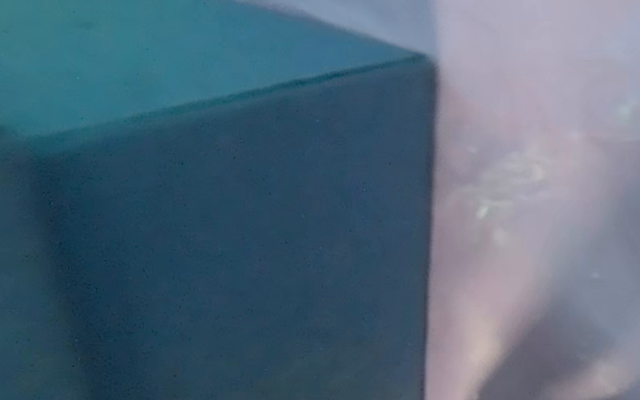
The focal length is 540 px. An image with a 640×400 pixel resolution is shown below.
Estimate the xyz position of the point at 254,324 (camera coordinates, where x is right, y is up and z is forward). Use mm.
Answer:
(-7, -14, 70)

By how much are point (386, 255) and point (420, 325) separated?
0.021 m

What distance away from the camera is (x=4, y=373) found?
0.055 meters

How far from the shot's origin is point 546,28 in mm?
63

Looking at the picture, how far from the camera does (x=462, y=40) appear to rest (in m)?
0.074

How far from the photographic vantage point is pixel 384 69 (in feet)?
0.241

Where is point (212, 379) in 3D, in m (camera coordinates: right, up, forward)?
(-0.011, -0.019, 0.069)

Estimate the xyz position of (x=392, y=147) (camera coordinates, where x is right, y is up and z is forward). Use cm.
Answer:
(1.1, 0.7, 7.8)

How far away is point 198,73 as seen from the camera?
0.068 m

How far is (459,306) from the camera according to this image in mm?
92

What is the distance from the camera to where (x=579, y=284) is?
7.1 centimetres

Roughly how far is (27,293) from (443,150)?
0.054 m

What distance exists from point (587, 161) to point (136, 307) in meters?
0.053

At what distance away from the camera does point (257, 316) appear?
0.070 metres

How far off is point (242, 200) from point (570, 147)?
0.041 metres

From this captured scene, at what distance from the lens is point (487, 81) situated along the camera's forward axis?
2.87 inches

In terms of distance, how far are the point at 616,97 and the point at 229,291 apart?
0.165ft
